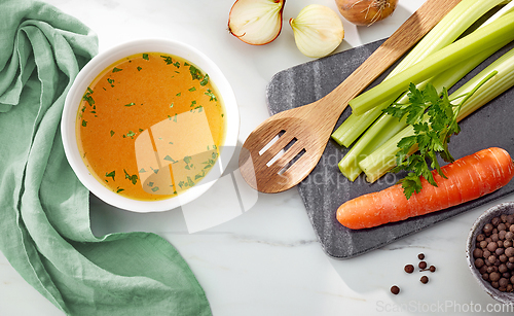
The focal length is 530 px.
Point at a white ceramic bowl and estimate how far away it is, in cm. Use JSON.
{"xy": [114, 58], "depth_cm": 44.1}
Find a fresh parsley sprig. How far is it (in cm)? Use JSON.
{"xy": [427, 133], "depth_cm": 44.5}
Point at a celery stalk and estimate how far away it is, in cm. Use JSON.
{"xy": [396, 125], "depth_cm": 49.0}
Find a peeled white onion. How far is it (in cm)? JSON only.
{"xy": [317, 30], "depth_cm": 49.4}
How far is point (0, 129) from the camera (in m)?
0.48
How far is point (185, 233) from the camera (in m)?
0.50
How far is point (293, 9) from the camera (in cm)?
52.1
